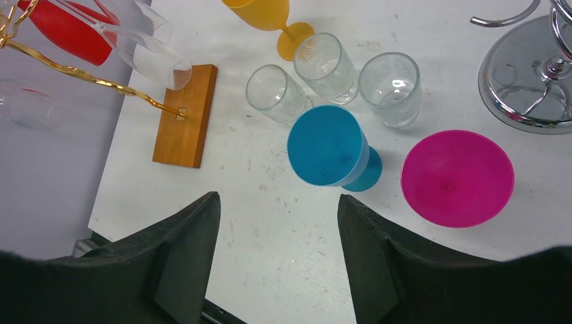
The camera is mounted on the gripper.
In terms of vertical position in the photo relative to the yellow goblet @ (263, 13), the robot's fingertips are further down.
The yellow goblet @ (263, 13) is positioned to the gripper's left.
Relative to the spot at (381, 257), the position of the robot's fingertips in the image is higher.
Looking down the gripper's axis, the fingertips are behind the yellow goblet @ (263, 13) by 0.333 m.
